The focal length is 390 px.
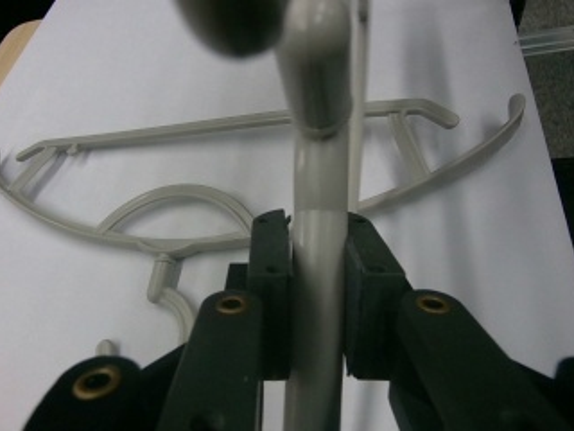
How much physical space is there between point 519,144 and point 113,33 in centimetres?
39.6

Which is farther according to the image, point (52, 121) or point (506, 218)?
point (52, 121)

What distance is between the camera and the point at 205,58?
346mm

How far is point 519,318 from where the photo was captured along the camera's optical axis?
0.611 ft

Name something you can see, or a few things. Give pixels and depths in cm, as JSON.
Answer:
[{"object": "grey rod", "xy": [314, 270], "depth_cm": 9.0}]

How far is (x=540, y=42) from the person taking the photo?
0.938 metres

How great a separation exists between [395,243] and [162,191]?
0.515 ft

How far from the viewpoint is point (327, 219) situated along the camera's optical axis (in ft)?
0.304

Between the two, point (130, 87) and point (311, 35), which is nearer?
point (311, 35)

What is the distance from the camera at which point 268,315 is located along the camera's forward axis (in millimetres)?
79

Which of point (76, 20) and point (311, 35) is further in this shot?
point (76, 20)

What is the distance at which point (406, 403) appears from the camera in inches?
2.76

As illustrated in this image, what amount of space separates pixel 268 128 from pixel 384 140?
84mm

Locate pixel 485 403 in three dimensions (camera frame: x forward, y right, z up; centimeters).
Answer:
(5.0, 2.5, -2.4)

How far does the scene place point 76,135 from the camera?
0.332 metres

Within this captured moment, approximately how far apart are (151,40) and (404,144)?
0.282m

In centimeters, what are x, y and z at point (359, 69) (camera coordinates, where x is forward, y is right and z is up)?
(28.3, 5.3, 10.6)

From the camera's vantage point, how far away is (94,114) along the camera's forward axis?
1.119ft
